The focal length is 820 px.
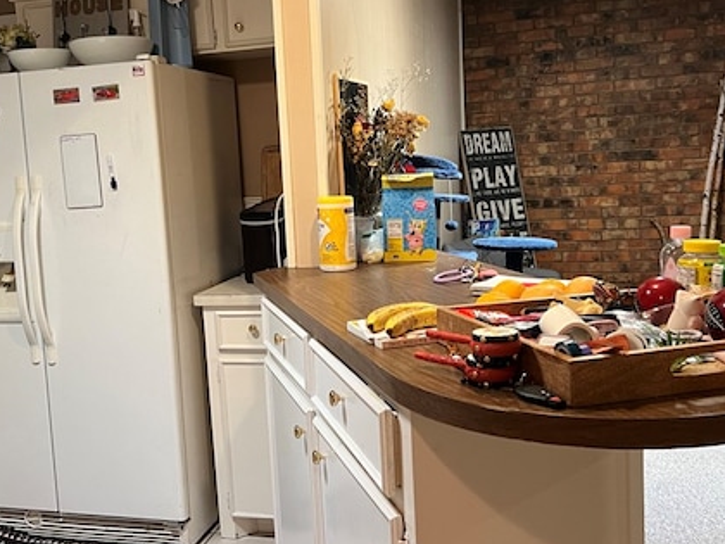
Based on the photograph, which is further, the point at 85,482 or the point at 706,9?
the point at 706,9

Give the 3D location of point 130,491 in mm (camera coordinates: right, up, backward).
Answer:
(-816, -769, -2866)

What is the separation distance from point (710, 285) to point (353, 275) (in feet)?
3.59

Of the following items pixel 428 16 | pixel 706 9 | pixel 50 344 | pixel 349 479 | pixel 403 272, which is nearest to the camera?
pixel 349 479

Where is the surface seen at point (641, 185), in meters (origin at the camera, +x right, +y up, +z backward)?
(1.91, 0.60, -5.72)

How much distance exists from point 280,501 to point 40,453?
1199mm

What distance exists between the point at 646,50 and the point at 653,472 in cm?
336

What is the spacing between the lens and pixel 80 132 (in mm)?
2696

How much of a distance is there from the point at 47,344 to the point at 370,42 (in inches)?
63.3

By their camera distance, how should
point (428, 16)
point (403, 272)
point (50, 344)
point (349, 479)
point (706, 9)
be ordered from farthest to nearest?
point (706, 9) → point (428, 16) → point (50, 344) → point (403, 272) → point (349, 479)

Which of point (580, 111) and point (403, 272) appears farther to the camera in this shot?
point (580, 111)

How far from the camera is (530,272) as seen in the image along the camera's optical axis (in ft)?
13.3

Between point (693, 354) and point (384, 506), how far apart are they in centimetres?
53

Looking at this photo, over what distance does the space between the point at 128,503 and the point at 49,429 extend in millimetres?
396

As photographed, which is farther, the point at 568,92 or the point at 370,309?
the point at 568,92

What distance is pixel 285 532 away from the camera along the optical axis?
216 cm

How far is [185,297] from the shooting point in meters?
2.85

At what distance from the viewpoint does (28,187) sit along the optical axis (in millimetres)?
2784

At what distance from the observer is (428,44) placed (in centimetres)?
445

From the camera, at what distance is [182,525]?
2.89 meters

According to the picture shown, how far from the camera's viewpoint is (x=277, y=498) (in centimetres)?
225

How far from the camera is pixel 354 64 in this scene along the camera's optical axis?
2.76 metres

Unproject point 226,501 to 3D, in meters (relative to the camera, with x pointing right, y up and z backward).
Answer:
(-0.48, -0.81, -2.92)
